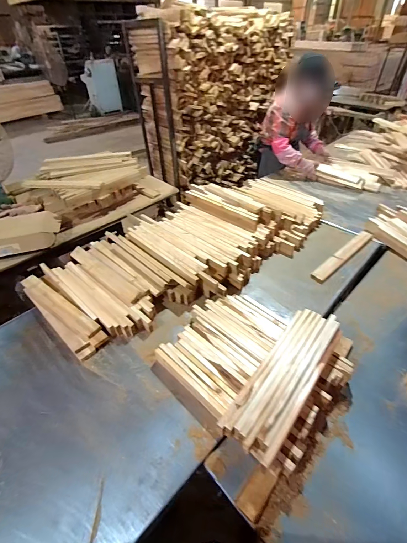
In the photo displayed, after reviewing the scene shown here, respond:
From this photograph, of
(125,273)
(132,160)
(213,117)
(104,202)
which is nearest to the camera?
(125,273)

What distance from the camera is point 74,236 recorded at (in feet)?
5.112

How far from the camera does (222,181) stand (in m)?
2.718

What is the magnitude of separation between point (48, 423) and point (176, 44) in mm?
2304

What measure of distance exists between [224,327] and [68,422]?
576 millimetres

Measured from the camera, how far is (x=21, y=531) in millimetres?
650

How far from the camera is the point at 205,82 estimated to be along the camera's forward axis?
2126mm

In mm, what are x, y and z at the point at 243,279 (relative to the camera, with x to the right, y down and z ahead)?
(173, 35, 1200)

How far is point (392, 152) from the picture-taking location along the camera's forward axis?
1985mm

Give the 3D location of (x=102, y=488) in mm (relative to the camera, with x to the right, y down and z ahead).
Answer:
(-260, 558, 708)

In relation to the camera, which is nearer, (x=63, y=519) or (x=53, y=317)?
(x=63, y=519)

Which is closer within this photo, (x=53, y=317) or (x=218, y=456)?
(x=218, y=456)

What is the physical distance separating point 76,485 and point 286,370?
2.096 feet

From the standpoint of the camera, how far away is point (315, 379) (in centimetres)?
78.2

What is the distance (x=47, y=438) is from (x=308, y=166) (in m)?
2.043

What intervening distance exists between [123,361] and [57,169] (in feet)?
4.326

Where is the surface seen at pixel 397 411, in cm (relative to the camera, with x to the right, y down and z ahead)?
(59.3, 42.8, 83.9)

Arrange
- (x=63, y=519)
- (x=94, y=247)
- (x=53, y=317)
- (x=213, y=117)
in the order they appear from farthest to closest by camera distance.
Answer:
(x=213, y=117) > (x=94, y=247) > (x=53, y=317) > (x=63, y=519)

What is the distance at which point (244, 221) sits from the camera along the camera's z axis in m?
1.380

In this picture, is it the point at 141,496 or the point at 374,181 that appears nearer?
the point at 141,496

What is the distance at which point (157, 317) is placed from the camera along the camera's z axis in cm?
110.0

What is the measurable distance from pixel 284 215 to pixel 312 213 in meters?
0.227

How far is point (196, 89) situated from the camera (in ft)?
6.831
